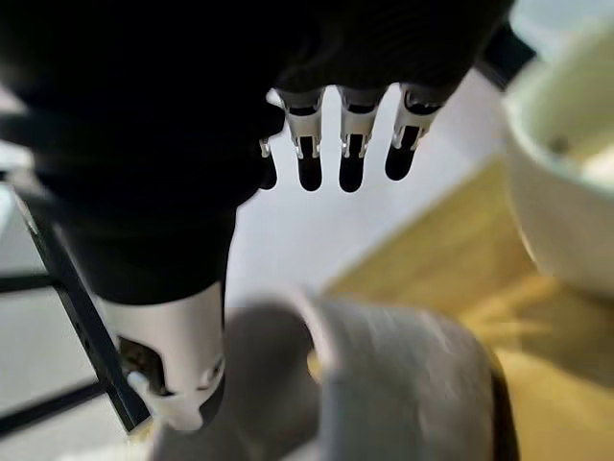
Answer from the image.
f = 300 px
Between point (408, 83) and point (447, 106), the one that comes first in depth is point (408, 83).
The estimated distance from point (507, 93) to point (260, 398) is 24 cm.
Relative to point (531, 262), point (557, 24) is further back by 4 cm.
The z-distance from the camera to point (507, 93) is 20 cm.
